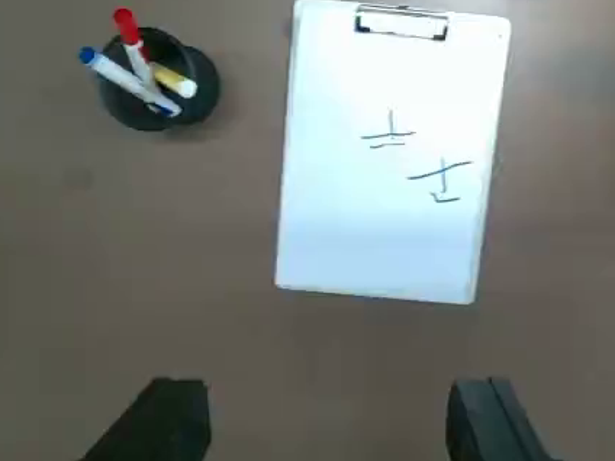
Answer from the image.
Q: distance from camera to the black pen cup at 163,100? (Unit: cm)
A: 56.3 centimeters
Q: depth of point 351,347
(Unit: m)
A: 0.639 meters
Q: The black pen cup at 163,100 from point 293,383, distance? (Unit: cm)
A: 34.1 centimeters
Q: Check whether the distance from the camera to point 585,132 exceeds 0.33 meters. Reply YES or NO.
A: YES
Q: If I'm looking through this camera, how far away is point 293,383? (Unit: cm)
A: 65.6 centimeters
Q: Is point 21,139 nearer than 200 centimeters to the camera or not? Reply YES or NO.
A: YES
